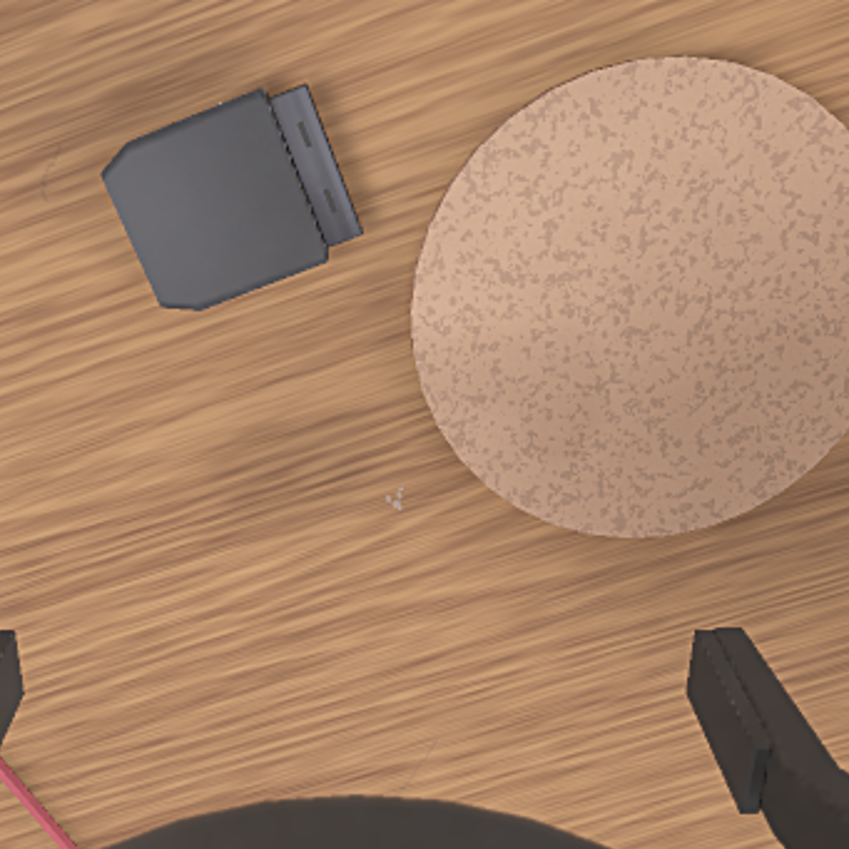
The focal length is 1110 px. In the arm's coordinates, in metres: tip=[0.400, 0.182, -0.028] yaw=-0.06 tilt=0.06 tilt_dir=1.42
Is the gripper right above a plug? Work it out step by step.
Plug: pixel (232, 197)
Spot straight below the gripper: (354, 491)
Gap right in the picture ≈ -0.019 m
Gap up in the picture ≈ 0.057 m
Picture right, in the arm's axes = (cos(yaw), sin(yaw)) = (cos(-0.06), sin(-0.06)) = (0.998, -0.060)
Picture up, in the arm's axes = (-sin(yaw), cos(yaw)) = (0.060, 0.998)
Move = gap right × picture right + gap up × picture up = -0.019 × (0.998, -0.060) + 0.057 × (0.060, 0.998) = (-0.016, 0.058) m
Target = tip + move = (0.400, 0.182) + (-0.016, 0.058) = (0.384, 0.240) m
Length of the move = √((-0.016)² + 0.058²) = 0.060 m
Lined up (within 0.02 m)? 0.060 ≥ 0.02, so no
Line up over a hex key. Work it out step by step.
Hex key: pixel (36, 810)
Spot straight below the gripper: (354, 491)
Gap right in the picture ≈ -0.067 m
Gap up in the picture ≈ -0.070 m
Picture right, in the arm's axes = (cos(yaw), sin(yaw)) = (cos(-0.06), sin(-0.06)) = (0.998, -0.060)
Picture up, in the arm's axes = (-sin(yaw), cos(yaw)) = (0.060, 0.998)
Move = gap right × picture right + gap up × picture up = -0.067 × (0.998, -0.060) + (-0.070) × (0.060, 0.998) = (-0.071, -0.066) m
Target = tip + move = (0.400, 0.182) + (-0.071, -0.066) = (0.329, 0.116) m
Length of the move = √((-0.071)² + (-0.066)²) = 0.097 m
Lined up before moving (within 0.02 m)? 0.097 ≥ 0.02, so no
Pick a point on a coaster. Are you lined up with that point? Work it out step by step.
Coaster: pixel (656, 297)
Spot straight below the gripper: (354, 491)
Gap right in the picture ≈ 0.053 m
Gap up in the picture ≈ 0.038 m
Picture right, in the arm's axes = (cos(yaw), sin(yaw)) = (cos(-0.06), sin(-0.06)) = (0.998, -0.060)
Picture up, in the arm's axes = (-sin(yaw), cos(yaw)) = (0.060, 0.998)
Move = gap right × picture right + gap up × picture up = 0.053 × (0.998, -0.060) + 0.038 × (0.060, 0.998) = (0.055, 0.035) m
Target = tip + move = (0.400, 0.182) + (0.055, 0.035) = (0.455, 0.217) m
Length of the move = √(0.055² + 0.035²) = 0.065 m
Lined up (within 0.02 m)? 0.065 ≥ 0.02, so no
